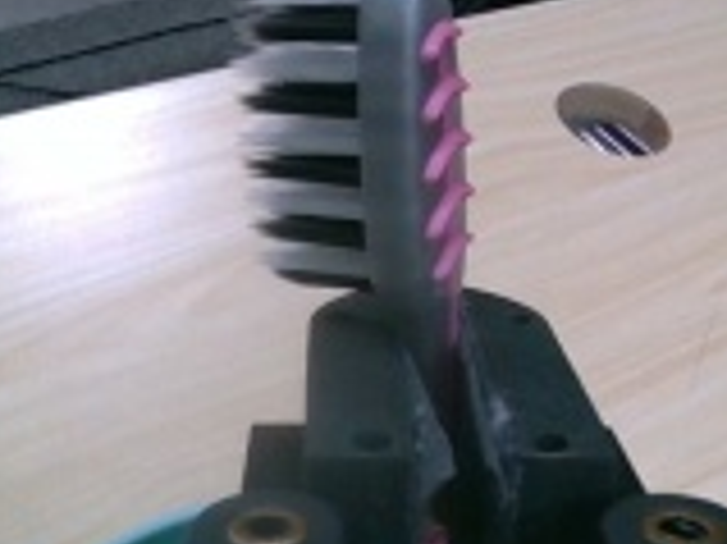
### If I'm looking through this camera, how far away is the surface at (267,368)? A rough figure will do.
Depth: 30 cm.

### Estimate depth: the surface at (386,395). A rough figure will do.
I'd estimate 9 cm.

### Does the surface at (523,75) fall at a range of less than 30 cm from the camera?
No

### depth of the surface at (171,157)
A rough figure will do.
36 cm, roughly.

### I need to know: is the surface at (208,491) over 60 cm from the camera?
No

